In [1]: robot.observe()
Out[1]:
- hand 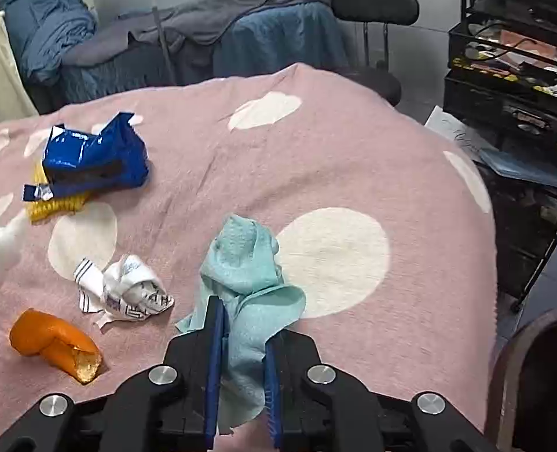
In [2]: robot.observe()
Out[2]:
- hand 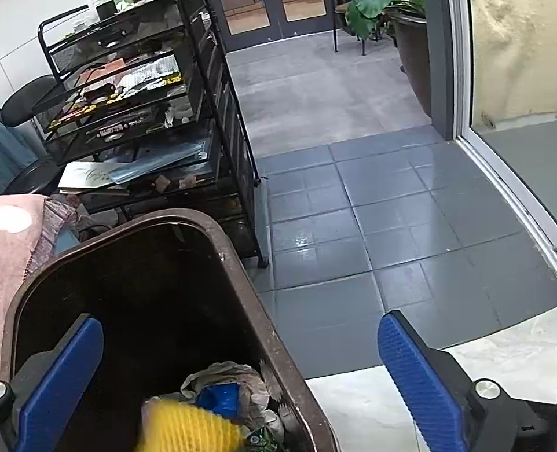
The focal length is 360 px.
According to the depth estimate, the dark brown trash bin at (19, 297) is twenty-six centimetres from the camera.
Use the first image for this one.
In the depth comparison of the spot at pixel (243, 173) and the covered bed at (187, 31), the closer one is the spot at pixel (243, 173).
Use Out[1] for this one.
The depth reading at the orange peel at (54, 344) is nineteen centimetres.
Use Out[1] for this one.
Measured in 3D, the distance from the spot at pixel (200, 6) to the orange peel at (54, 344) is ninety-nine centimetres.
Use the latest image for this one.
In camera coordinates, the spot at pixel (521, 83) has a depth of one hundred eighteen centimetres.
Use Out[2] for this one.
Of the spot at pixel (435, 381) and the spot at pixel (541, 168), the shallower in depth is the spot at pixel (435, 381).
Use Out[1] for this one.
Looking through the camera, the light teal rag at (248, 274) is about twelve centimetres away.
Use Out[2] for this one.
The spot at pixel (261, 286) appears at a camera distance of one hundred nine centimetres.
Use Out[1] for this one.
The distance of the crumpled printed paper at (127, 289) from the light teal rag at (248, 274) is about twelve centimetres.
